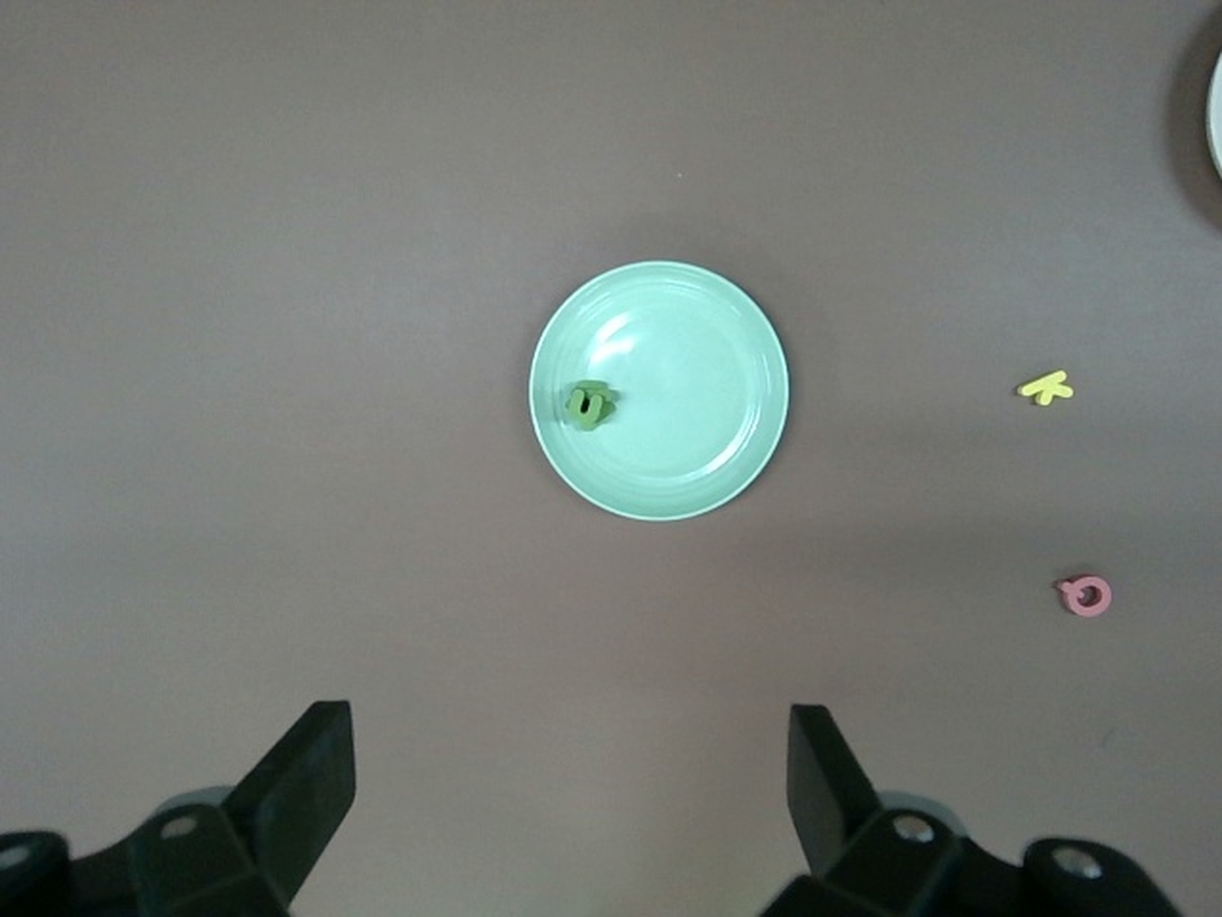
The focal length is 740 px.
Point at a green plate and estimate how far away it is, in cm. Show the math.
Location: (690, 354)
Edge pixels: (529, 390), (787, 390)
Span in pixels = 787 - 529 = 258 px
Real span: about 19.9 cm
Depth = focal length * real span / span in pixels = 740 * 19.9 / 258 = 57.1 cm
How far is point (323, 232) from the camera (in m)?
0.603
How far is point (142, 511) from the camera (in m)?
0.657
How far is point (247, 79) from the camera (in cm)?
59.1
